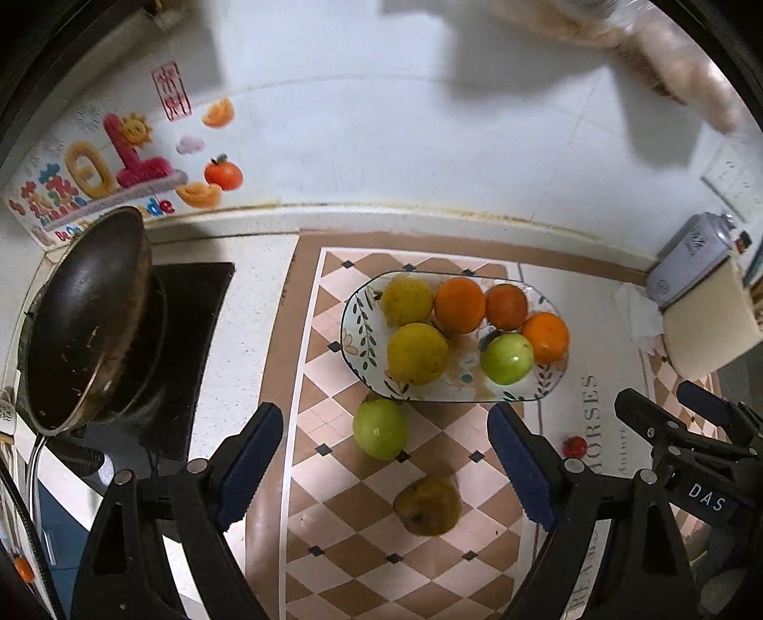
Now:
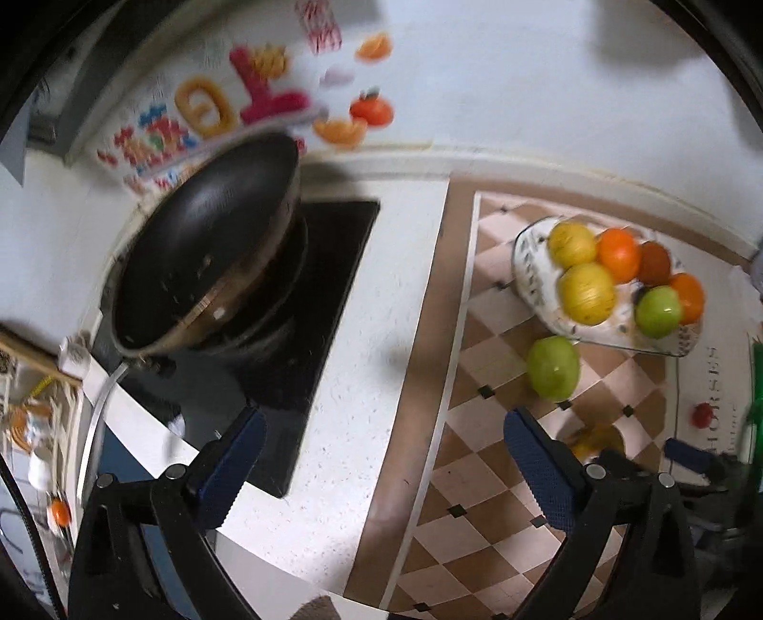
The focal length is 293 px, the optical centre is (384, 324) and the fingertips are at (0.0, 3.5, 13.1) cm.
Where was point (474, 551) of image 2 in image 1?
[341, 583]
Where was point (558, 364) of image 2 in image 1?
[378, 428]
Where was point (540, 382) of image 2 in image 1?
[365, 444]
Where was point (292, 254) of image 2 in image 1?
[154, 326]
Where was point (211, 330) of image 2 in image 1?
[102, 404]
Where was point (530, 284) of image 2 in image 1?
[362, 345]
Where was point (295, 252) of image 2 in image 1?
[157, 323]
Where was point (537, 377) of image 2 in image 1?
[361, 440]
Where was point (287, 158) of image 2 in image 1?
[136, 243]
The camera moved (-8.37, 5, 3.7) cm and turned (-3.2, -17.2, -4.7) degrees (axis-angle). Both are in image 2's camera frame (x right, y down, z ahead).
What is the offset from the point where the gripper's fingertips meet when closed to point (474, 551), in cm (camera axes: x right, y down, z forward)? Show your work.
Same point in image 1: (341, 583)
Lens distortion: too large to triangulate
Depth by eye ≈ 20.3 cm
Right of the camera ≈ 8.5 cm
Down from the camera ≈ 21.3 cm
Offset = (right, down, depth) − fingertips = (8.5, 21.3, 20.3) − (0.0, 3.5, 13.1) = (8.5, 17.8, 7.2) cm
Is that point where the fingertips would close? no
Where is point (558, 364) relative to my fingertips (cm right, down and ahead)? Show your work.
Same point in image 1: (378, 428)
Lens distortion: too large to triangulate
Depth by eye ≈ 21.1 cm
Right of the camera ≈ 14.5 cm
Down from the camera ≈ 3.4 cm
Offset = (right, down, depth) − fingertips = (14.5, 3.4, 21.1) − (0.0, 3.5, 13.1) = (14.5, -0.1, 8.0) cm
Is that point where the fingertips would close? no
